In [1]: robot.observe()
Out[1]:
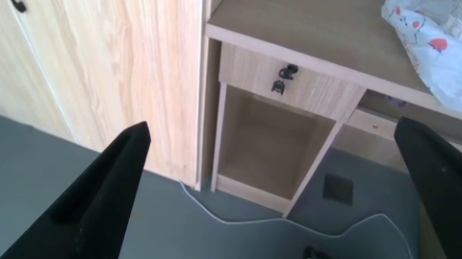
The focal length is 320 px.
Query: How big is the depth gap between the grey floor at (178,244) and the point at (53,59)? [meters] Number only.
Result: 0.207
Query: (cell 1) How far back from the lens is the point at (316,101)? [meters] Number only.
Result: 0.639
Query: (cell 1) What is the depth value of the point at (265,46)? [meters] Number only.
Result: 0.570
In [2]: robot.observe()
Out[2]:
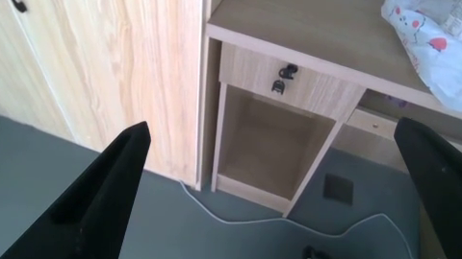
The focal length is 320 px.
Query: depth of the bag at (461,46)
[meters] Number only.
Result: 0.485
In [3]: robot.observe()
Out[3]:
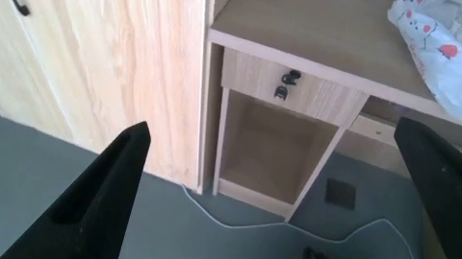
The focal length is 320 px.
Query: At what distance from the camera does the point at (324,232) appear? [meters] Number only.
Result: 1.046
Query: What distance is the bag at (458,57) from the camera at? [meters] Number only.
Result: 0.482
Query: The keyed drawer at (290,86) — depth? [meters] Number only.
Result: 0.616
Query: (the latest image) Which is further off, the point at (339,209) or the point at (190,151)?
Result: point at (339,209)
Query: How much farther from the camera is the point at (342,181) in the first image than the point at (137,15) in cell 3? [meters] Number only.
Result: 0.564
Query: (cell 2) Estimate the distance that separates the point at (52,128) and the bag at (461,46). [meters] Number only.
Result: 1.109
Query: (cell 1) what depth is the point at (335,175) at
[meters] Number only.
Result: 1.172
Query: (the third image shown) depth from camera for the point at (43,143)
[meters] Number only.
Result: 1.156
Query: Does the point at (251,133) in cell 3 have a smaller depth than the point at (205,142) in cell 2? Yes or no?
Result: No.
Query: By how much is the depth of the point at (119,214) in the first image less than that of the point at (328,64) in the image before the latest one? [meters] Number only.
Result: 0.454
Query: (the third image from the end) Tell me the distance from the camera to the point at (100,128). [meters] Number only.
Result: 0.945
